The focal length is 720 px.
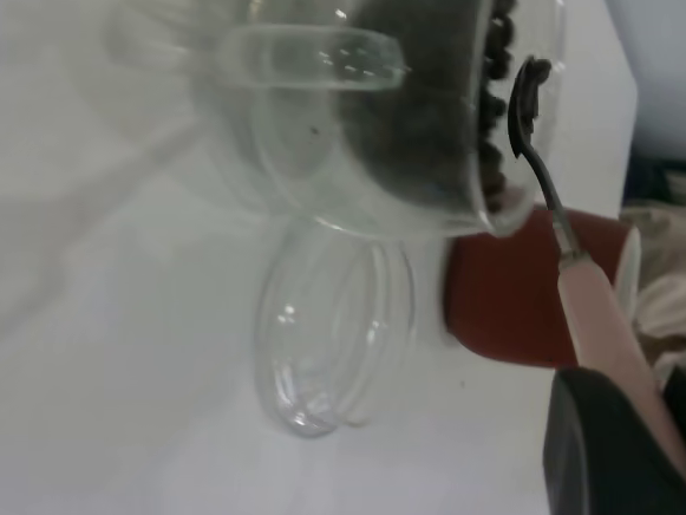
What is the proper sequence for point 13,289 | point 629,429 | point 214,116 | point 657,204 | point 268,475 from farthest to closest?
point 657,204, point 268,475, point 214,116, point 13,289, point 629,429

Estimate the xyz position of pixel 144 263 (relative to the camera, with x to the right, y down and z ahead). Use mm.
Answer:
(-55, 2, 201)

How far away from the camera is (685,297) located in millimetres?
1092

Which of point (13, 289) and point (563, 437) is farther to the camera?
point (13, 289)

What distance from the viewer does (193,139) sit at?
20.9 centimetres

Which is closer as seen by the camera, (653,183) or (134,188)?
(134,188)

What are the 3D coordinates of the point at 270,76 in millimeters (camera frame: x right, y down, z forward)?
(-20, -50, 200)

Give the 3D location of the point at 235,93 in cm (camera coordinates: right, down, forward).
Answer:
(-3.2, -4.9, 21.7)

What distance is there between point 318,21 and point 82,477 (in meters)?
0.154

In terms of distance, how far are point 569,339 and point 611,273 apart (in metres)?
0.039

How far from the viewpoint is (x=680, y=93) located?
34.18 inches

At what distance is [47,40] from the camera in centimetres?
16.5

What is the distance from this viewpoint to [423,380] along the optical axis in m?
0.390

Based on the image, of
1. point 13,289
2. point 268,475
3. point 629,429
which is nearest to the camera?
point 629,429

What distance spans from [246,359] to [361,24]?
4.64 inches

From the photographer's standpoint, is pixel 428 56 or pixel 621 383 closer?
pixel 621 383

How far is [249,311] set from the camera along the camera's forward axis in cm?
24.5

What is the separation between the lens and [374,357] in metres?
0.334

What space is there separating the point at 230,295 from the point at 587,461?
6.12 inches

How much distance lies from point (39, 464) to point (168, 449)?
0.154 feet

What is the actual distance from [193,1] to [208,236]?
67 millimetres

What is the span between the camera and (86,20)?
172 millimetres

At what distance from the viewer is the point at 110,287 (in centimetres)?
19.2
